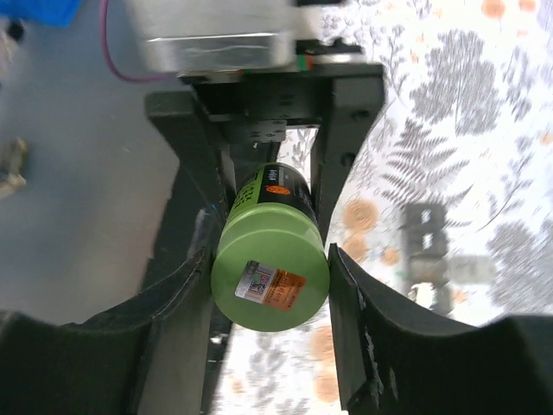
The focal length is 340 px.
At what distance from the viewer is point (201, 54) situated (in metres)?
0.090

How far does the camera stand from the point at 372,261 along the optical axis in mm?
378

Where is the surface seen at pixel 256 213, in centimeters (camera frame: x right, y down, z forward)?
(-0.9, 0.1, 14.7)

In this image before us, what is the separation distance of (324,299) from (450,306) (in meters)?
0.256

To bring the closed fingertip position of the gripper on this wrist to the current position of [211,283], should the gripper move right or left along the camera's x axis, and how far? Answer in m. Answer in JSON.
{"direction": "left", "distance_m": 0.022}

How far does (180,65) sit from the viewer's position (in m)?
0.093

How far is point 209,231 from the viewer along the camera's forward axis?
1.391 ft

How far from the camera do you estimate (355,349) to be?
88mm

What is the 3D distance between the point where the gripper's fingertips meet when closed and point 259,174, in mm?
67

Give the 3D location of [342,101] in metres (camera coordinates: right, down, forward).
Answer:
(0.027, -0.044, 0.137)

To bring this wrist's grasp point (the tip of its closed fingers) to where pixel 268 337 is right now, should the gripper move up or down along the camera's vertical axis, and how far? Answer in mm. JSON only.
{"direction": "down", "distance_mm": 121}

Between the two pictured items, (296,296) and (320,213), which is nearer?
(296,296)

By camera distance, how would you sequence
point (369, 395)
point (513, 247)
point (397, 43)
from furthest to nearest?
point (397, 43)
point (513, 247)
point (369, 395)

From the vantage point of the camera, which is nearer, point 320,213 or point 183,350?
point 183,350

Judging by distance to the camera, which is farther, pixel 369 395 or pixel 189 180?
pixel 189 180

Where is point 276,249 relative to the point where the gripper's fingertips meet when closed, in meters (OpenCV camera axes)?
(0.001, -0.004, -0.016)

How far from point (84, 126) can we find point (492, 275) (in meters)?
0.579

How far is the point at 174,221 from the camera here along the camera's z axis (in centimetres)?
43.7

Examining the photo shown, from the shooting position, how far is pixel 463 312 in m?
0.347

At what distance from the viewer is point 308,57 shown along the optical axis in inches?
5.46

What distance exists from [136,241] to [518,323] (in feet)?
1.503

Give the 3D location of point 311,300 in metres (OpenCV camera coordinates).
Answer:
(0.015, 0.037, 0.142)

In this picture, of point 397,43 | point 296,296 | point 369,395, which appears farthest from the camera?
point 397,43

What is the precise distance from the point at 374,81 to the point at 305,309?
3.88 inches

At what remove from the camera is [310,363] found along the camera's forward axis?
1.184ft

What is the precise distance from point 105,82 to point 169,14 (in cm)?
53.1

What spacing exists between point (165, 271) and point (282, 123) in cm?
29.4
